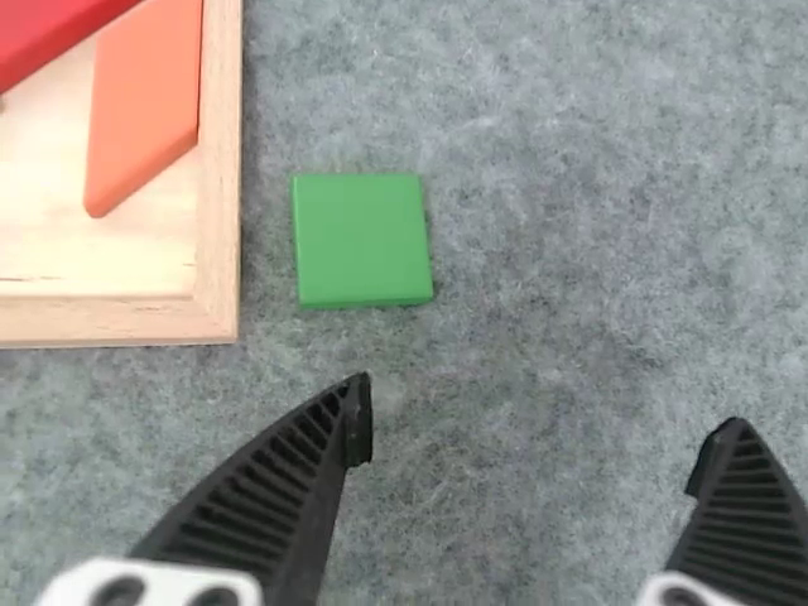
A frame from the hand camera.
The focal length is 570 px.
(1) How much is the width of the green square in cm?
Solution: Roughly 3.6 cm.
